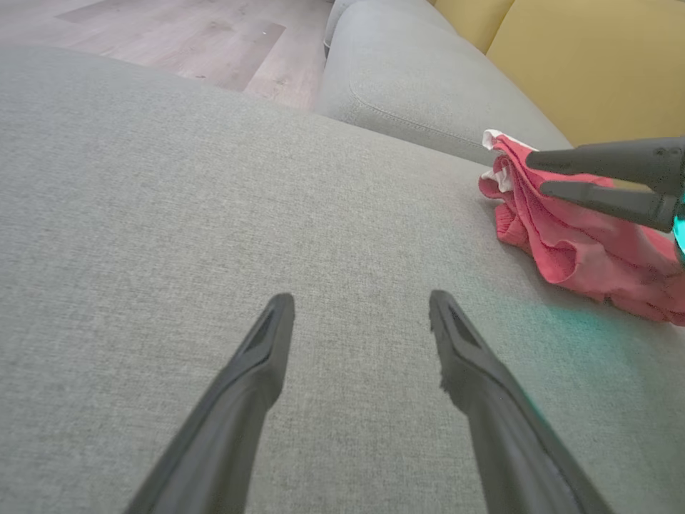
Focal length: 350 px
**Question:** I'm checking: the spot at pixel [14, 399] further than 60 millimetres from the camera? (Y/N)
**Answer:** Y

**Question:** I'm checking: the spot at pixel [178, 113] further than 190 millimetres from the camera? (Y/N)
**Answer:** Y

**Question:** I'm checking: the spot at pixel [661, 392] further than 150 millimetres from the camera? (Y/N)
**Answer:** Y

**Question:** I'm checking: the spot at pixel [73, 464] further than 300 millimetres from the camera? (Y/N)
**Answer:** N

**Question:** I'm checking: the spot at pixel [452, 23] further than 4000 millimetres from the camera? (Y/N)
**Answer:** N

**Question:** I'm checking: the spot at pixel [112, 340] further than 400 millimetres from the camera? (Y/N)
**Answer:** N

